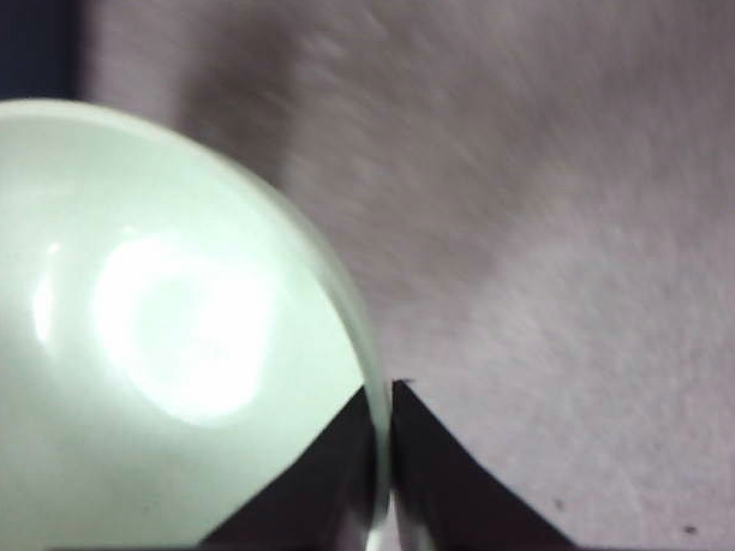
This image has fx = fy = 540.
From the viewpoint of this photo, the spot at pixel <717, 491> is 21.4 cm away.
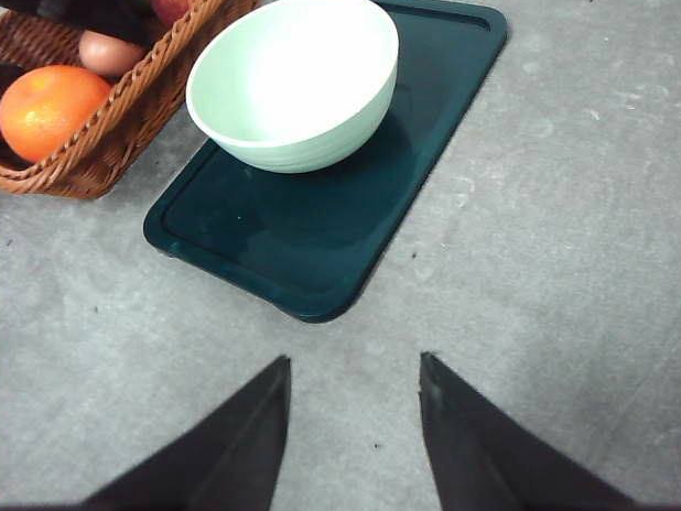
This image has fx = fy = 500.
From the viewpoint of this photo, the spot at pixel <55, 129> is 32.6 cm away.
